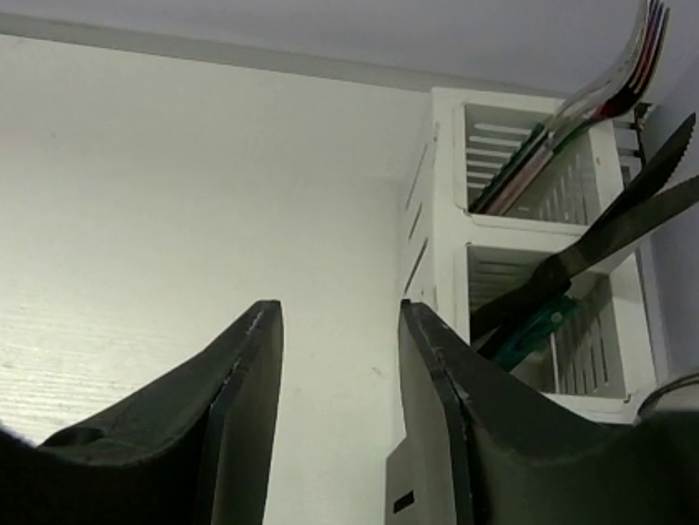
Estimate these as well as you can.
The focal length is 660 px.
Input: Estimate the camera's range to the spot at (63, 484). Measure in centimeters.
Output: 4.5cm or so.
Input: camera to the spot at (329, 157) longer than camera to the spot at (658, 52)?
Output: Yep
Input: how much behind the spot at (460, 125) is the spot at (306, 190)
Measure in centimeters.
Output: by 12.2cm
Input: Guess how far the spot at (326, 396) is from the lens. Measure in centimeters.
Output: The spot at (326, 396) sits about 42.7cm away.
